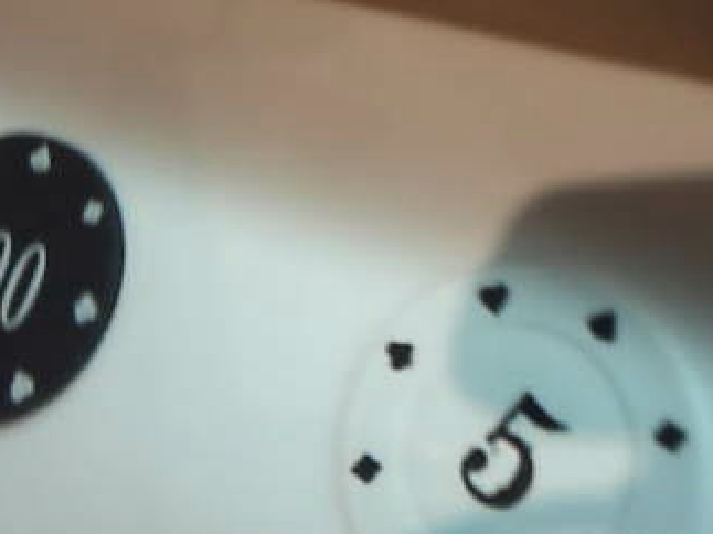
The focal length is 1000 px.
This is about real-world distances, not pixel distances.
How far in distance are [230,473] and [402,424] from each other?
0.87 inches

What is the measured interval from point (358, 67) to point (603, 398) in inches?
1.97

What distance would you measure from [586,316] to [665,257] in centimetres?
1.1

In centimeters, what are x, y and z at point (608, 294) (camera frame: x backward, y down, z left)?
(-10.6, 0.3, -2.7)

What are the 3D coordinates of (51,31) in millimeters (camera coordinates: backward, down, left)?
(-144, -33, 43)

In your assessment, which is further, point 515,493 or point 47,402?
point 47,402

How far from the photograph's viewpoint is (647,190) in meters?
0.11

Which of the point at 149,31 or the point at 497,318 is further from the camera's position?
the point at 149,31

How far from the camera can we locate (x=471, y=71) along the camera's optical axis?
11.7 centimetres

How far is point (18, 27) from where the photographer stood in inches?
5.78

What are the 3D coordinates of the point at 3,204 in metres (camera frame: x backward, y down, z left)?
(-0.140, -0.009, 0.047)

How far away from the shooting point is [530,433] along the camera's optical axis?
0.351ft

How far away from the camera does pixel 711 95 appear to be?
10.5 cm

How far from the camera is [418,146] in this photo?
0.387 ft

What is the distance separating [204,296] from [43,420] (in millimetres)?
26

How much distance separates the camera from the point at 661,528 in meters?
0.10

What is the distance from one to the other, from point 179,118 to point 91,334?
30mm

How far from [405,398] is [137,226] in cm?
4.3

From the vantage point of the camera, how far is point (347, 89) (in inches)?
4.85

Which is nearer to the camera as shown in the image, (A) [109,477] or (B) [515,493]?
(B) [515,493]

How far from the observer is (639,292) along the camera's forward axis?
10.4 centimetres
